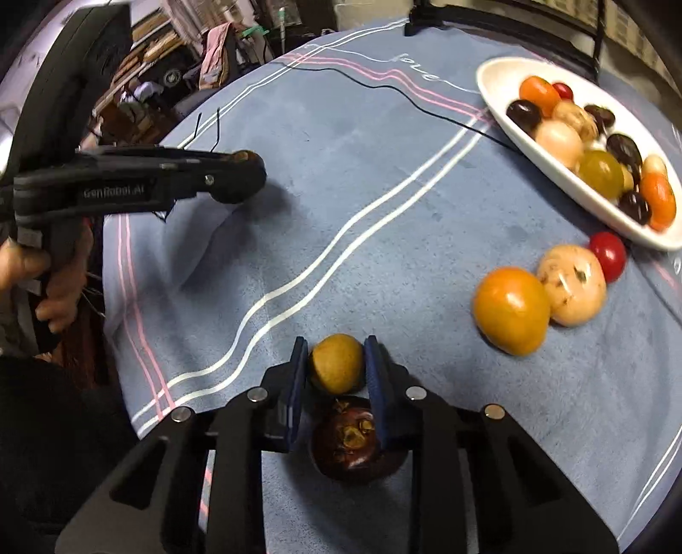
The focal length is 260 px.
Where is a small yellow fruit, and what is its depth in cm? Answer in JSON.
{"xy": [336, 362], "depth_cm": 10.6}
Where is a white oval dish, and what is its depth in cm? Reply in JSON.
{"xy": [495, 81], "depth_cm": 16.3}
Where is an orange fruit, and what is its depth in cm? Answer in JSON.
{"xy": [511, 311], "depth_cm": 9.0}
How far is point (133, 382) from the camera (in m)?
0.142
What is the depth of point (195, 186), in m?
0.112
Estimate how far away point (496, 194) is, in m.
0.145
